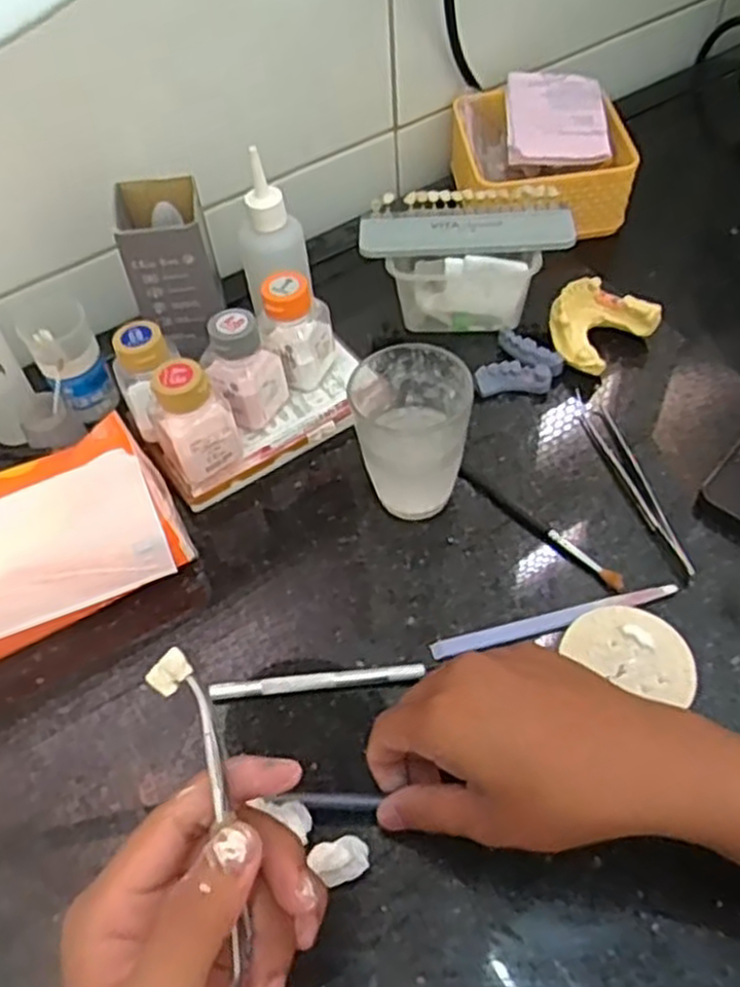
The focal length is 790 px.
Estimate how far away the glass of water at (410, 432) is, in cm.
46.7
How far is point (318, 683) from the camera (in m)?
0.42
